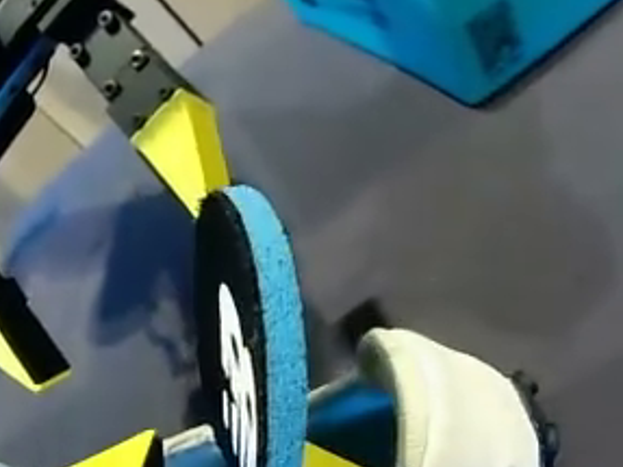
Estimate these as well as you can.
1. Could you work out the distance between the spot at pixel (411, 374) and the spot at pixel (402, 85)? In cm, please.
Approximately 31.6 centimeters.
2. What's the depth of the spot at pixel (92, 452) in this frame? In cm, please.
Approximately 27.8 centimeters.
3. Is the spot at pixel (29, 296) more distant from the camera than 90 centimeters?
No.
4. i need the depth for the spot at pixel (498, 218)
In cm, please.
Approximately 24.3 centimeters.
